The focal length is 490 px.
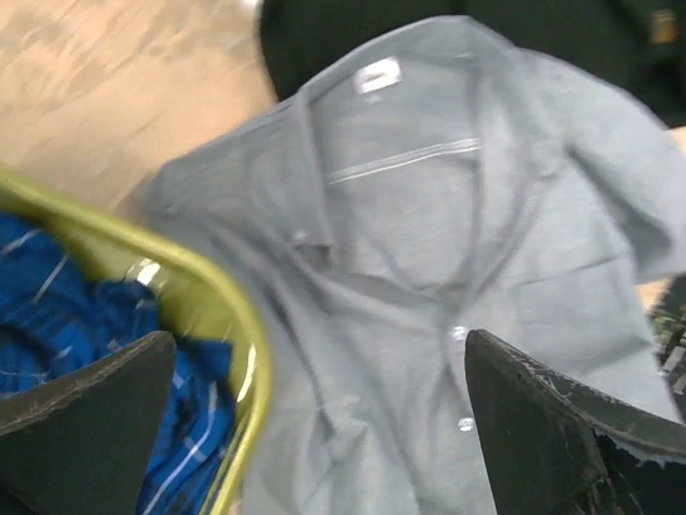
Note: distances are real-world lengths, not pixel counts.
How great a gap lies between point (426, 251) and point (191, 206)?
0.20 m

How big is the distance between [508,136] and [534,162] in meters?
0.03

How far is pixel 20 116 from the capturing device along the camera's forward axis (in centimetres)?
43.1

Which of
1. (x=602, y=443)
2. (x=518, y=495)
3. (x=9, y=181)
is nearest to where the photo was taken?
(x=602, y=443)

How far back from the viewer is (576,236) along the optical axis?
1.263 feet

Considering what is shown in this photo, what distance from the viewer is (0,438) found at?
72 mm

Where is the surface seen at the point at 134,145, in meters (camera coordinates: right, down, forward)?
(-0.186, -0.099, 0.435)

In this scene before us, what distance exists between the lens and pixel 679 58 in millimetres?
397

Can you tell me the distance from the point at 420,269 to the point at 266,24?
0.23 meters

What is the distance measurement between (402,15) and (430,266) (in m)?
0.20

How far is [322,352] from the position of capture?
373mm

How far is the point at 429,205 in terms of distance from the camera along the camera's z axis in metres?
0.41

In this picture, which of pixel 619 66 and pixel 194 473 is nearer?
pixel 194 473

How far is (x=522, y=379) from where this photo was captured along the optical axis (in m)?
0.10

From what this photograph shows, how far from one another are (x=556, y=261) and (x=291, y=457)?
0.26 m

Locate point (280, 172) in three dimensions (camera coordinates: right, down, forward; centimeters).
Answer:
(-5.2, -7.1, 40.9)

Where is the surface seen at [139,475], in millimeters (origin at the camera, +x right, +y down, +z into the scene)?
(-51, 55, 122)

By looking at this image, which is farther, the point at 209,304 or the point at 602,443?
the point at 209,304

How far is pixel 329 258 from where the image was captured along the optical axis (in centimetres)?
40.0

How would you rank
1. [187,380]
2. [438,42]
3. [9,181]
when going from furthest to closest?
[438,42] > [187,380] > [9,181]

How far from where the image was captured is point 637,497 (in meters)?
0.06

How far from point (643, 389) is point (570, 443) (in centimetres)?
32.8

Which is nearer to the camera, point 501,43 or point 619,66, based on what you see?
point 501,43
